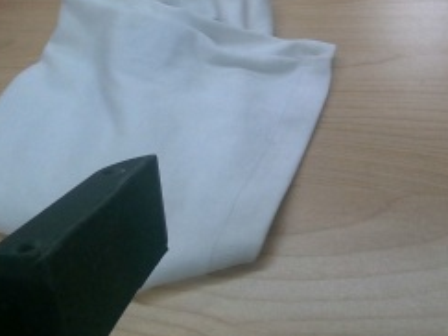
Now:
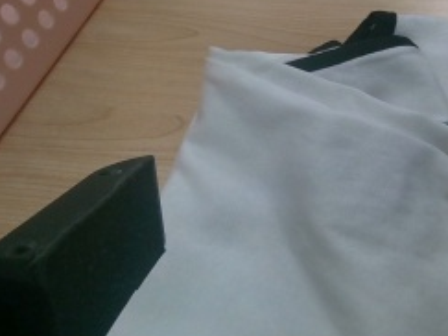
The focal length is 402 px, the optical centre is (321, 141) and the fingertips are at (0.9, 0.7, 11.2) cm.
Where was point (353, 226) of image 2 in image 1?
[132, 69]
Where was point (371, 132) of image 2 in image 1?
[154, 20]
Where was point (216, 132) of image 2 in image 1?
[65, 32]
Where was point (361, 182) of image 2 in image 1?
[143, 47]
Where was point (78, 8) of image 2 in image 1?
out of view
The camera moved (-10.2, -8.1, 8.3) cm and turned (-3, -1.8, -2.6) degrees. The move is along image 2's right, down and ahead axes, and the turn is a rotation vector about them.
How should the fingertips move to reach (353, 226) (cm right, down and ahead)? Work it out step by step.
Match in image 1: (132, 69)
Lens distortion: small
With the camera's turn undone = (132, 69) rotated by (3, 1.8, 2.6) degrees = (149, 40)
Shift in x = 149 - 353 = -204 px
Pixels from centre = 149 - 321 = -172 px
Depth = (focal length * move right - pixels from centre * move ahead) / shift = (402 * (-10.2) - (-172) * 8.3) / (-204) = (-4100.4 - (-1427.6)) / (-204) = -2672.8 / (-204) = 13.1 cm
Right of the camera = (x - centre x) * depth / focal length = (353 - 321) * 13.1 / 402 = 1.0 cm
Down from the camera = (y - centre y) * depth / focal length = (226 - 141) * 13.1 / 402 = 2.8 cm
Offset = (right, down, depth) - fingertips = (1.0, 2.8, 13.1) - (0.9, 0.7, 11.2) = (0.1, 2.1, 1.9) cm
If I closed now, would that point be between the fingertips? no
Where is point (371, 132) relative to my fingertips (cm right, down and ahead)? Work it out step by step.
Match in image 1: (154, 20)
Lens distortion: small
With the camera's turn undone = (154, 20) rotated by (3, 1.8, 2.6) degrees = (172, -9)
Shift in x = 172 - 371 = -199 px
Pixels from centre = 172 - 321 = -149 px
Depth = (focal length * move right - pixels from centre * move ahead) / shift = (402 * (-10.2) - (-149) * 8.3) / (-199) = (-4100.4 - (-1236.7)) / (-199) = -2863.7 / (-199) = 14.4 cm
Right of the camera = (x - centre x) * depth / focal length = (371 - 321) * 14.4 / 402 = 1.8 cm
Down from the camera = (y - centre y) * depth / focal length = (132 - 141) * 14.4 / 402 = -0.3 cm
Offset = (right, down, depth) - fingertips = (1.8, -0.3, 14.4) - (0.9, 0.7, 11.2) = (0.9, -1.0, 3.2) cm
If I closed now, would that point be between the fingertips? no
